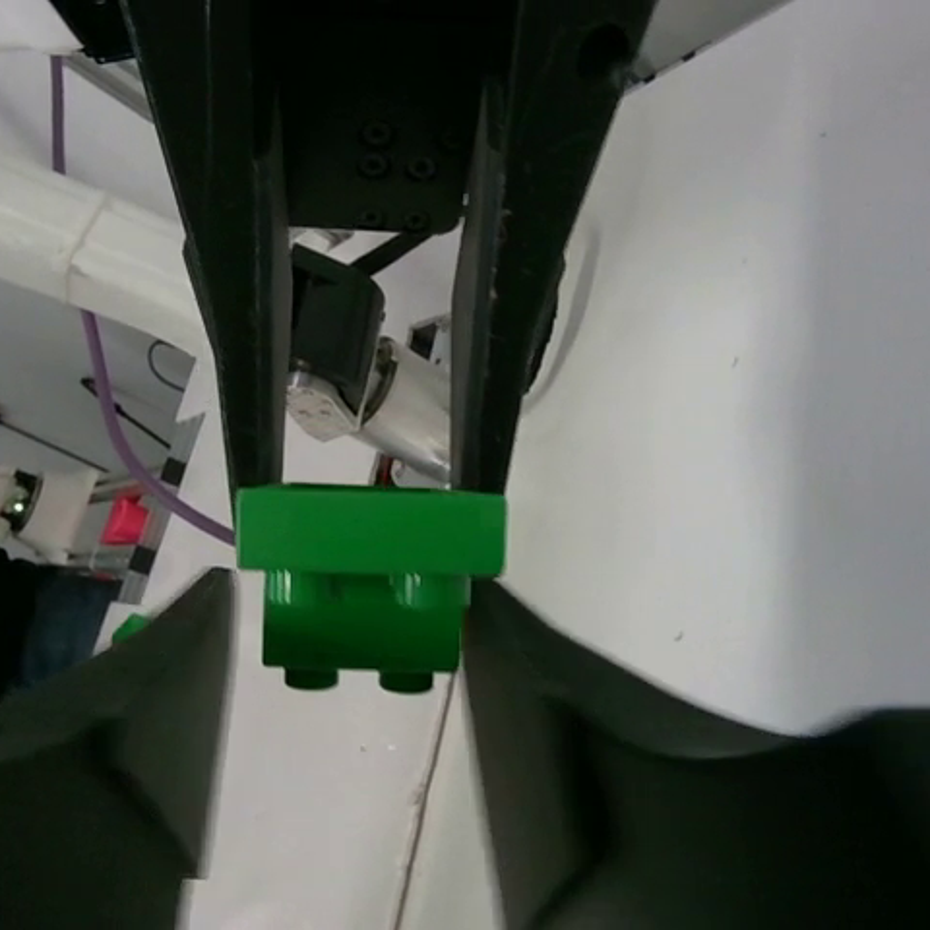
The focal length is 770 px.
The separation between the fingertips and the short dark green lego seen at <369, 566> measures 2 inches.
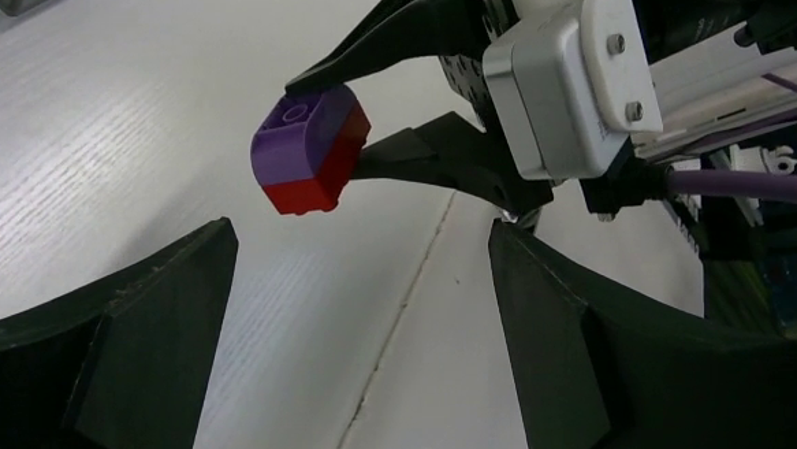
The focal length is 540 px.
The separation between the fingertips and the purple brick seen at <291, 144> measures 4 inches.
